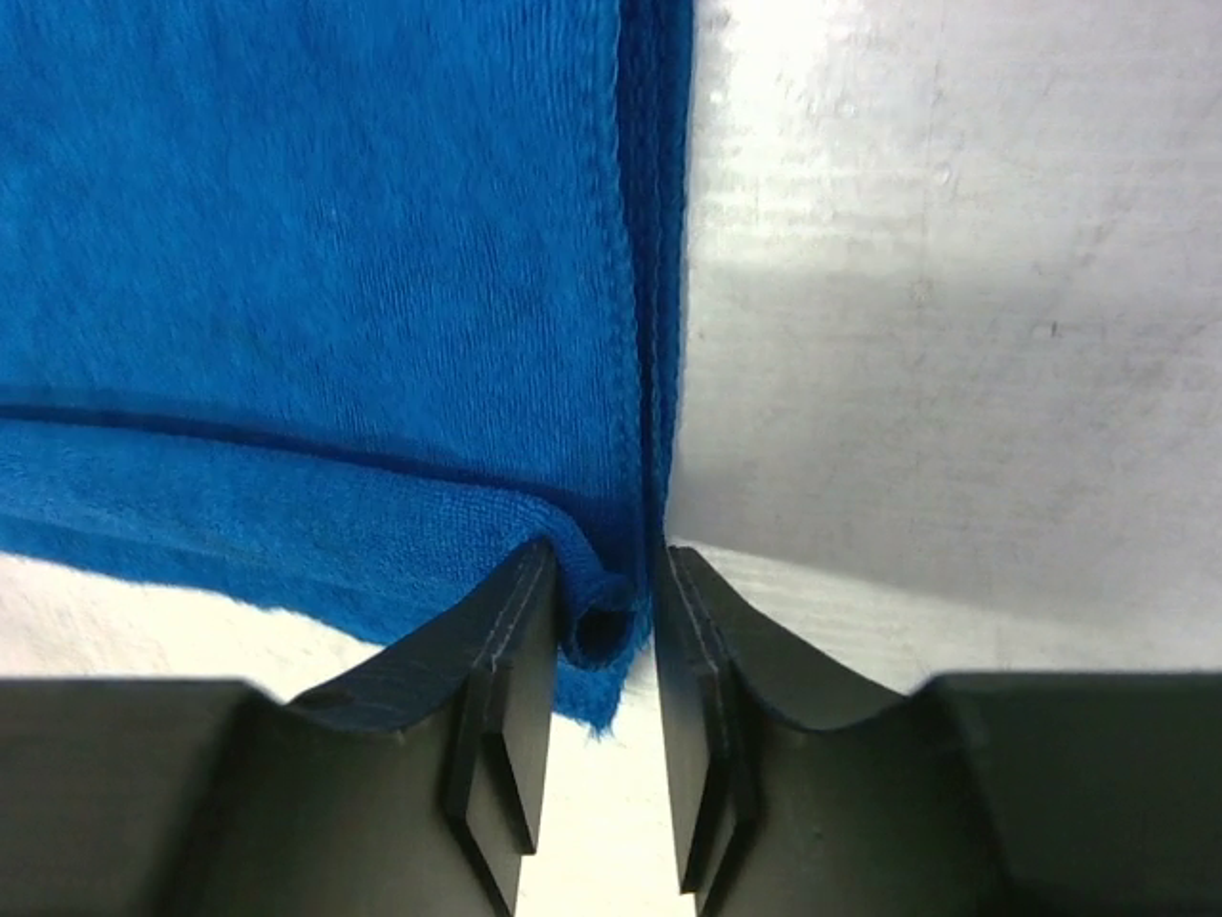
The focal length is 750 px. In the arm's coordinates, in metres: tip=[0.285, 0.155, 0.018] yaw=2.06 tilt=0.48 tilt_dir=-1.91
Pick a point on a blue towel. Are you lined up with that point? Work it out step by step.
Blue towel: at (340, 253)
Spot straight below the gripper: (596, 543)
Error right in the image ≈ -0.056 m
Error up in the image ≈ 0.051 m
Image right, in the arm's axes = (cos(yaw), sin(yaw)) = (cos(2.06), sin(2.06)) = (-0.470, 0.883)
Image up, in the arm's axes = (-sin(yaw), cos(yaw)) = (-0.883, -0.470)
Move = error right × image right + error up × image up = -0.056 × (-0.470, 0.883) + 0.051 × (-0.883, -0.470) = (-0.019, -0.073) m
Target = tip + move = (0.285, 0.155) + (-0.019, -0.073) = (0.266, 0.082) m
Length of the move = √((-0.019)² + (-0.073)²) = 0.075 m
Lined up (within 0.02 m)? 0.075 ≥ 0.02, so no
